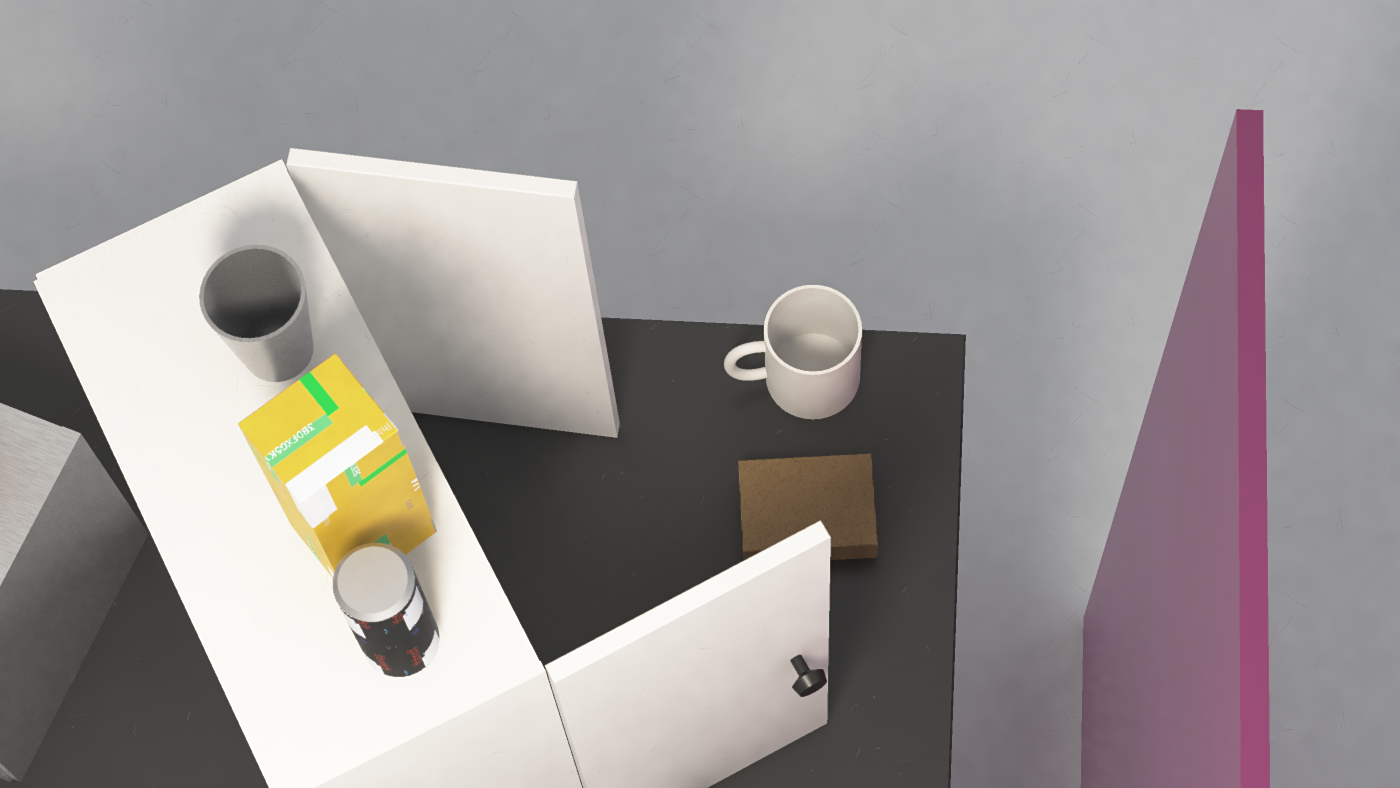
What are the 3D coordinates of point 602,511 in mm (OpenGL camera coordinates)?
(-86, -104, -2425)

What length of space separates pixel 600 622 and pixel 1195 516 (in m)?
0.525

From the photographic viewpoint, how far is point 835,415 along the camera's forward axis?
8.041 ft

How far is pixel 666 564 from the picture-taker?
7.888ft

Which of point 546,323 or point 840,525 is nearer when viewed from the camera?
point 546,323

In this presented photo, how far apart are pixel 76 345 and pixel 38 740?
521 millimetres

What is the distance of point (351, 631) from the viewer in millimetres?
1884

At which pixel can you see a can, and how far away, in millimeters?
(386, 609), 1748 millimeters

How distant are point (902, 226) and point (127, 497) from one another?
1297mm

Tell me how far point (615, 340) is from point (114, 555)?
481 mm

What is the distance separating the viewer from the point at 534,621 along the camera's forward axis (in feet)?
7.838

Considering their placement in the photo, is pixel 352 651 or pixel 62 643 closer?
pixel 352 651

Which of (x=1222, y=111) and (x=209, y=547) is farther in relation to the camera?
(x=1222, y=111)

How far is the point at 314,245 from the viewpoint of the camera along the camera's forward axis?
1.995 m

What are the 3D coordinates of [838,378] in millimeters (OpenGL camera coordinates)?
(120, 13, -2378)

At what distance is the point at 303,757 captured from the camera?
185.1 cm

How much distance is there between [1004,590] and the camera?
10.718 feet

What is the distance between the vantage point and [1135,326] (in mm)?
3389
